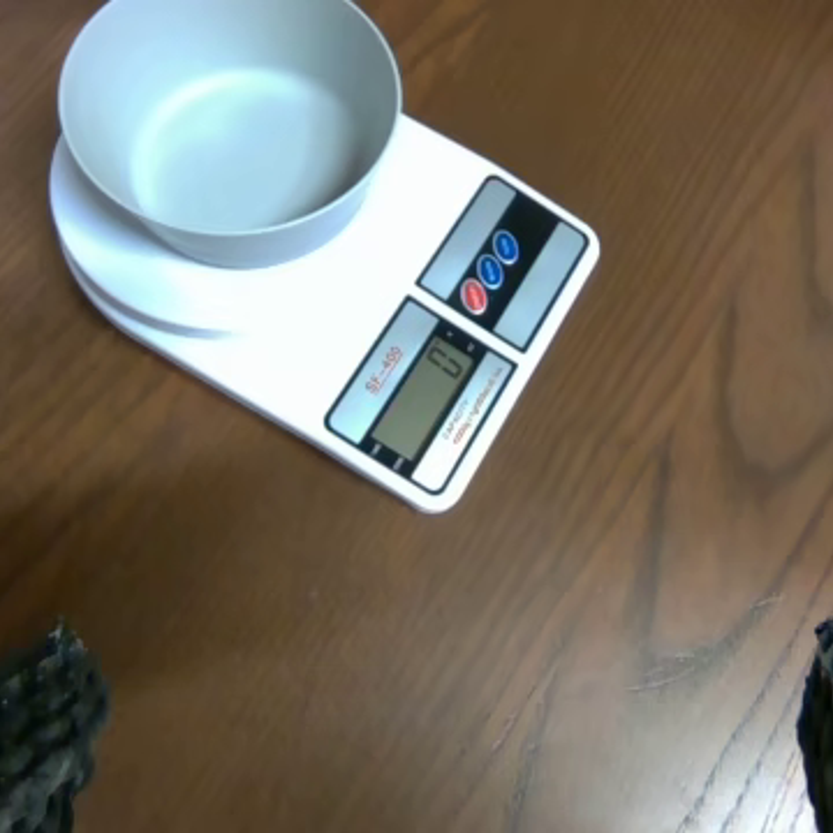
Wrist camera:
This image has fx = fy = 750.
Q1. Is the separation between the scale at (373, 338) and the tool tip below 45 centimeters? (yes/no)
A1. yes

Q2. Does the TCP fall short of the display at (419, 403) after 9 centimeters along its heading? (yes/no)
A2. yes

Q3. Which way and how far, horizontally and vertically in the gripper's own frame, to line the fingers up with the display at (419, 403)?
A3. left by 1.6 centimeters, then down by 5.9 centimeters

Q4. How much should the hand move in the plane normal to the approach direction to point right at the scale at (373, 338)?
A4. left by 3.5 centimeters, then down by 3.6 centimeters

